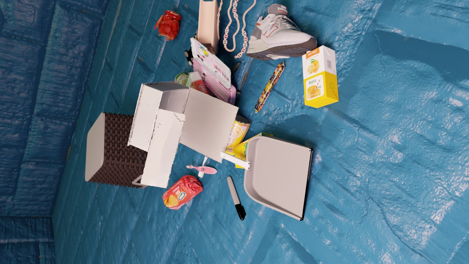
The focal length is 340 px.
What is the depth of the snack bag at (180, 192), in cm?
110.7
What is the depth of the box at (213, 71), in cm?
99.8
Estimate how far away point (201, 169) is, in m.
1.06
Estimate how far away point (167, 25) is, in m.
1.35
